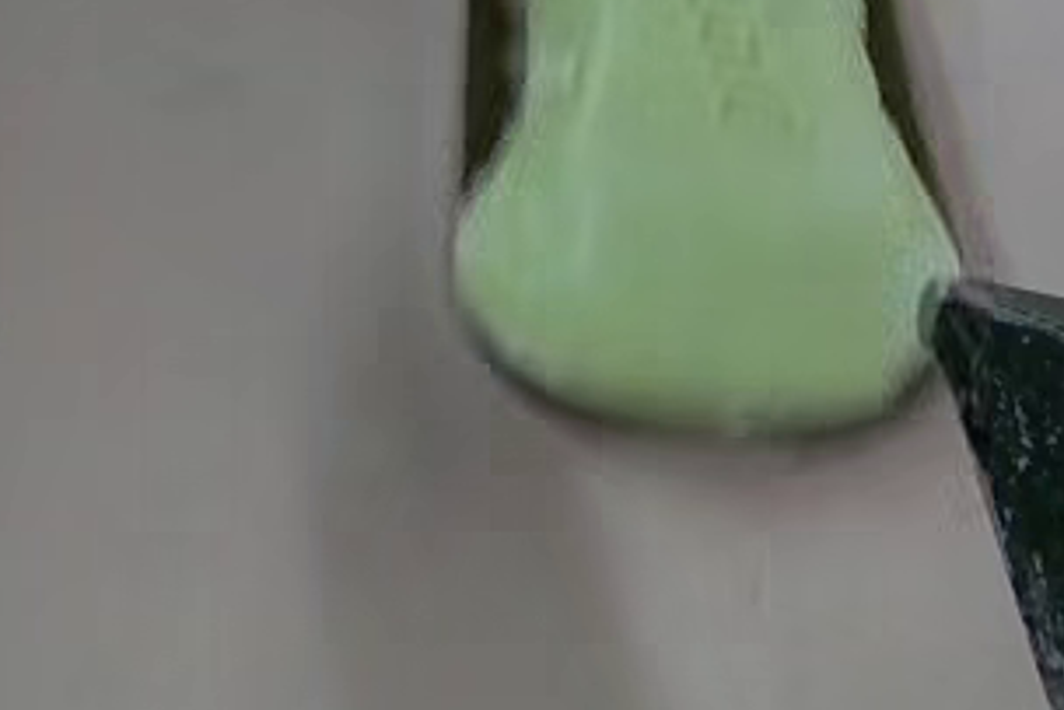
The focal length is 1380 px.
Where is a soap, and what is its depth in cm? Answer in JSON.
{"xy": [701, 89], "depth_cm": 15.1}
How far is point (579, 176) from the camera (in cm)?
15.0
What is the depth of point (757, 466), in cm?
15.0
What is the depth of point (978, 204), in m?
0.170
